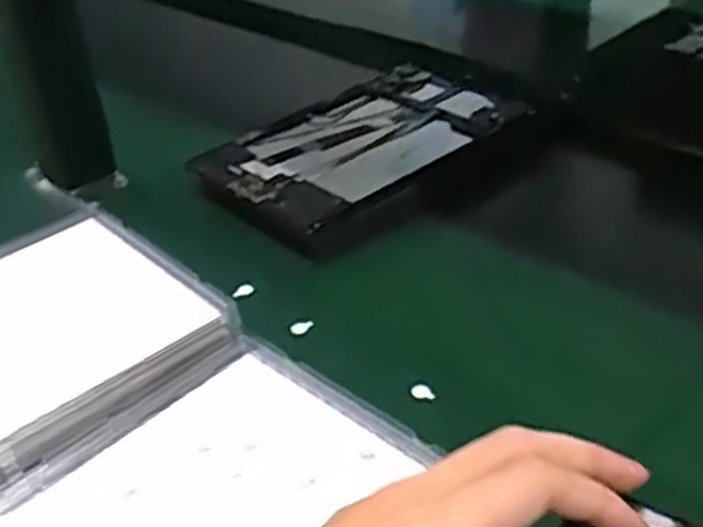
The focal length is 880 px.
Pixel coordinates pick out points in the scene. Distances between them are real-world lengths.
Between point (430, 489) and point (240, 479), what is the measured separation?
154 millimetres

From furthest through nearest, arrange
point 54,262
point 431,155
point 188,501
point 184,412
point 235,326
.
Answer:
point 431,155 → point 54,262 → point 235,326 → point 184,412 → point 188,501

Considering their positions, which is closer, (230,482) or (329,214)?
(230,482)

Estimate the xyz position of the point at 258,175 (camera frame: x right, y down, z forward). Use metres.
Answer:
(-0.067, -0.064, 0.638)

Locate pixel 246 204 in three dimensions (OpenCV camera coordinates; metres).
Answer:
(-0.072, -0.041, 0.607)

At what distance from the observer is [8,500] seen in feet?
1.31

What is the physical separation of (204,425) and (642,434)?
223 millimetres

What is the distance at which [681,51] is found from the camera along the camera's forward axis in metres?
0.67

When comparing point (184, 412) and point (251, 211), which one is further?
point (251, 211)

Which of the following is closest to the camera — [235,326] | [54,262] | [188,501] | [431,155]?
[188,501]

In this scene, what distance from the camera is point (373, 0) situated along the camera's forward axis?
5.082 ft

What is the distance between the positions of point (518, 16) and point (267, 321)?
2.583 feet

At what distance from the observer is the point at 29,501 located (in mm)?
399

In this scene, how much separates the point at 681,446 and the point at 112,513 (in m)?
0.28

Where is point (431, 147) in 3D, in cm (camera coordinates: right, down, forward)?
(6.0, -8.7, 66.3)

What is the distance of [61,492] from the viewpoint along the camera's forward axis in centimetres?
40.3

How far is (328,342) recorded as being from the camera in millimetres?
514

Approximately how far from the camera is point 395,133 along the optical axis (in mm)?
690

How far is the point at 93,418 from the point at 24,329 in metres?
0.17

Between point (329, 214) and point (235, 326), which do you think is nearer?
point (235, 326)

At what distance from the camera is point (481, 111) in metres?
0.70

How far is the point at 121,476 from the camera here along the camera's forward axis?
410 mm

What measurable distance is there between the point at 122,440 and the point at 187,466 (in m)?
0.04
